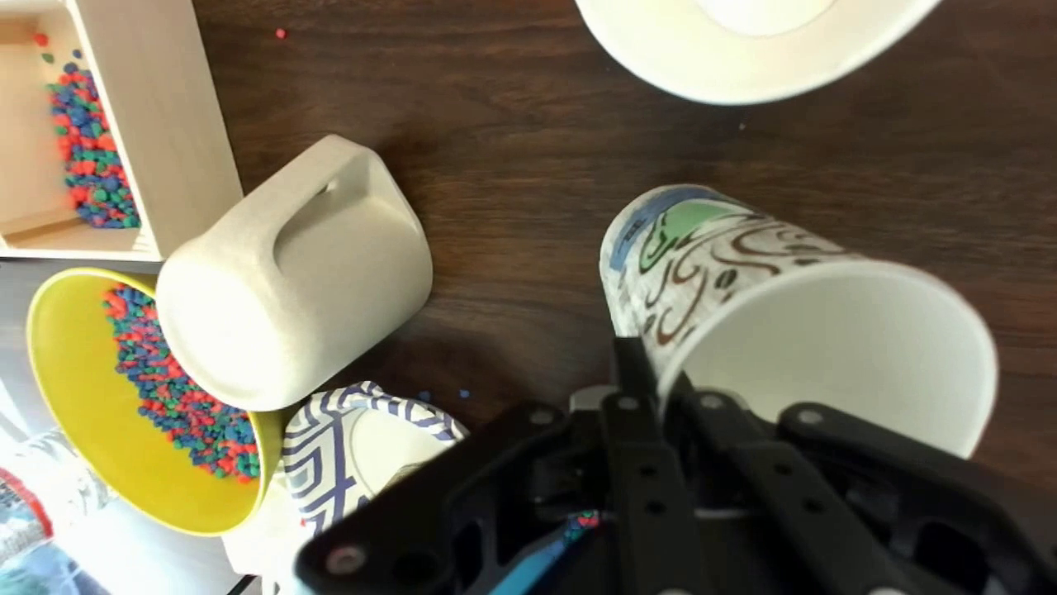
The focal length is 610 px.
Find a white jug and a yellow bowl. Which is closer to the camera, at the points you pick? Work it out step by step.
White jug: pixel (302, 279), depth ≈ 24.4 cm
Yellow bowl: pixel (200, 502), depth ≈ 38.8 cm
Depths: 24.4 < 38.8
Answer: white jug
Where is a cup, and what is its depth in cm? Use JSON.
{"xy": [703, 275], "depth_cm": 15.3}
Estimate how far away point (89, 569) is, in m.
0.65
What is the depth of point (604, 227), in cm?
27.9
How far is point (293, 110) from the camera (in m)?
0.32
